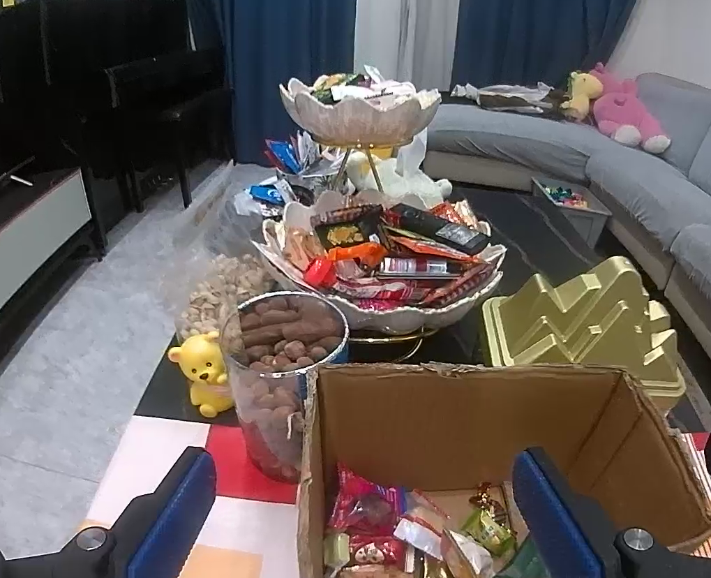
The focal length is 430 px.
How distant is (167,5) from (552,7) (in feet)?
7.271

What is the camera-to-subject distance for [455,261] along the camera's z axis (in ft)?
1.459

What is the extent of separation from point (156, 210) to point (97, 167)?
0.475m

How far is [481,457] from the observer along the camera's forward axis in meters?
0.313

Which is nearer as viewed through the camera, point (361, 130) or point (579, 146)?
point (361, 130)

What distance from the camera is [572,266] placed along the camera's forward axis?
707mm

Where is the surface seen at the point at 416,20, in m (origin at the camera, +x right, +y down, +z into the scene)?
(0.336, -1.550, 2.098)

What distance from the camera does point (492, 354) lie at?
35.2 cm

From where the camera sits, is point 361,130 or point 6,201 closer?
point 361,130

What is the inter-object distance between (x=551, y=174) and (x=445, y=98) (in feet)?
2.214

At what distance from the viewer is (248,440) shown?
0.343 m

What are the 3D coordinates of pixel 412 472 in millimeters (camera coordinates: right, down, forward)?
(46, 147, 321)

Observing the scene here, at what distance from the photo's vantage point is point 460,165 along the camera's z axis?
1.772 metres

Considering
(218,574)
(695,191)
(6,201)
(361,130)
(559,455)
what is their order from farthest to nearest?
(695,191)
(6,201)
(361,130)
(559,455)
(218,574)

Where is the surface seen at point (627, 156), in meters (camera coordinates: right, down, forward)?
(1.168, -0.610, 1.535)

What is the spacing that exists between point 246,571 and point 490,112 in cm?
197.3

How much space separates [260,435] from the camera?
0.324 meters

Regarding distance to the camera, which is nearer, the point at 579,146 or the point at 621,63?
the point at 579,146

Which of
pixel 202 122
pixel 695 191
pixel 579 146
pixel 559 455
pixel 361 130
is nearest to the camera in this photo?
pixel 559 455

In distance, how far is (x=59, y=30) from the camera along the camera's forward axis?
113.6cm

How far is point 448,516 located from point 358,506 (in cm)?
8.5

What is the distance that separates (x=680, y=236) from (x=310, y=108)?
1.160 meters

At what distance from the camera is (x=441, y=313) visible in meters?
0.403
